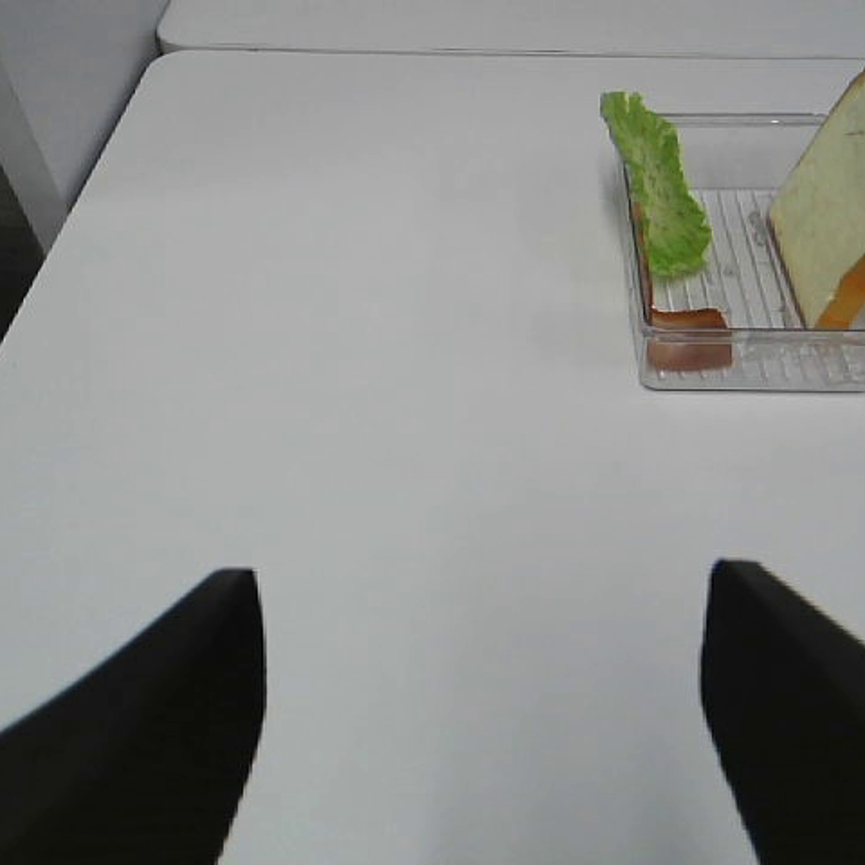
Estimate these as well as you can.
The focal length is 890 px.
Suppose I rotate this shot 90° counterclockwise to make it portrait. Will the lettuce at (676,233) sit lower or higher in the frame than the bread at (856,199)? lower
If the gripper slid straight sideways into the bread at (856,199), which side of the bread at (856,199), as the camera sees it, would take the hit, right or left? left
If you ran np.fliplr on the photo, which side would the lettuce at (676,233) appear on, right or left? left
